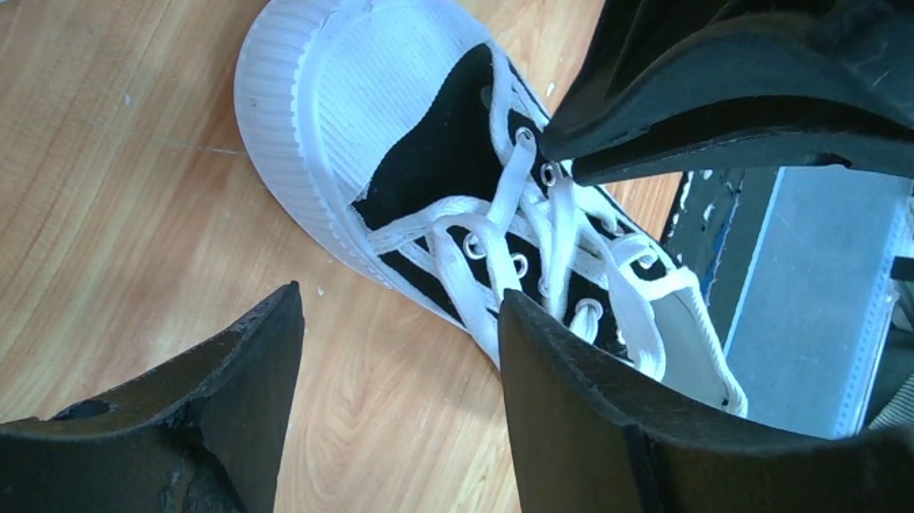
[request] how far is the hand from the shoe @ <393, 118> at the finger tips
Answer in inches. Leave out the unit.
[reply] 2.2
